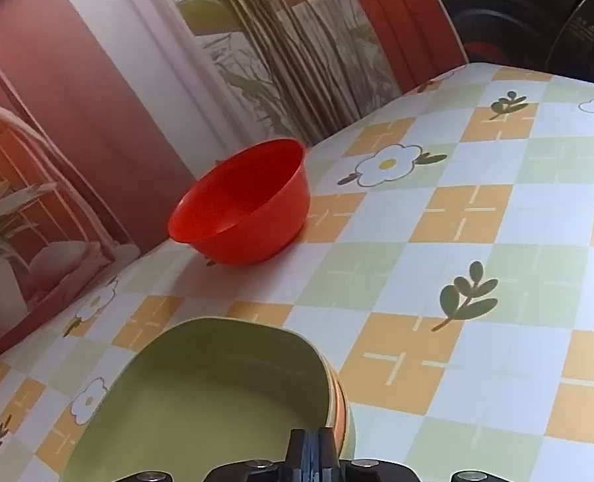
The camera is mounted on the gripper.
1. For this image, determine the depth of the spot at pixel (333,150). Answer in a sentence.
I'd say 17.9 in.
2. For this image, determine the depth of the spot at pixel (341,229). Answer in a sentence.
I'd say 13.6 in.
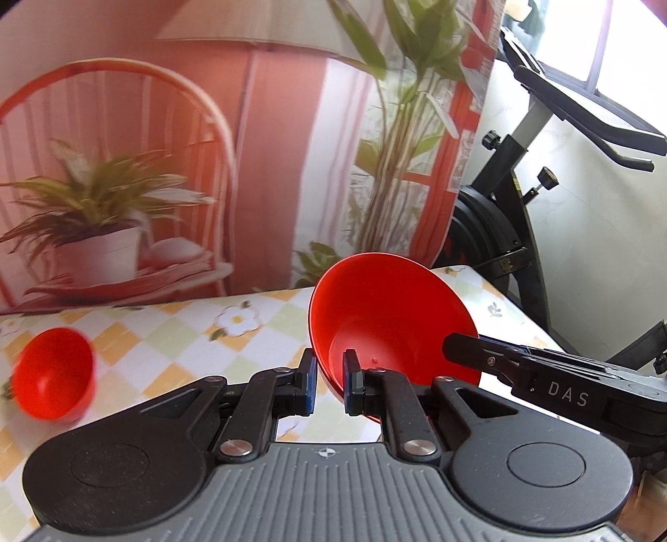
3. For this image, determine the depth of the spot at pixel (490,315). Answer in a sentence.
I'd say 19.1 in.
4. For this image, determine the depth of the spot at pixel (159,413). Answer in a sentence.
I'd say 2.8 in.
